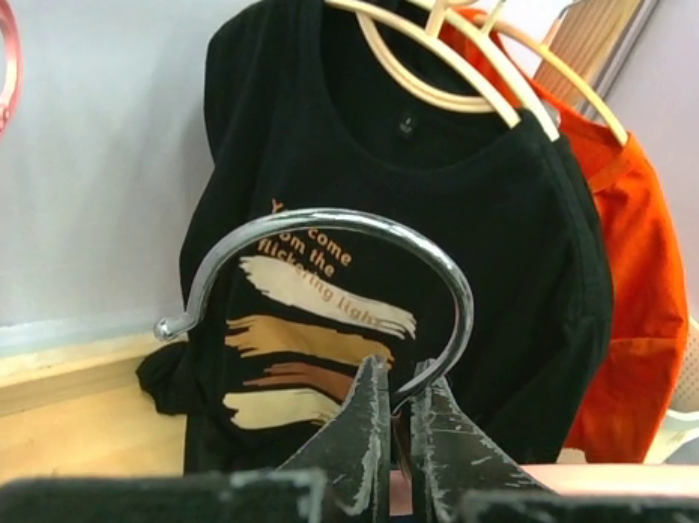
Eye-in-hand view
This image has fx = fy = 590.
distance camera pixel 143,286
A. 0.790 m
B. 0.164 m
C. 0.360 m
A. 0.790 m
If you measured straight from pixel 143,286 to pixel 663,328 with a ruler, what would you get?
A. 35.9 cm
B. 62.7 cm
B. 62.7 cm
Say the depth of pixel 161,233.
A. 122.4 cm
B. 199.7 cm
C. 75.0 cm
C. 75.0 cm
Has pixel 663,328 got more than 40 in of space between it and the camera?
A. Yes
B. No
B. No
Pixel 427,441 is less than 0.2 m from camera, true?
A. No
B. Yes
B. Yes
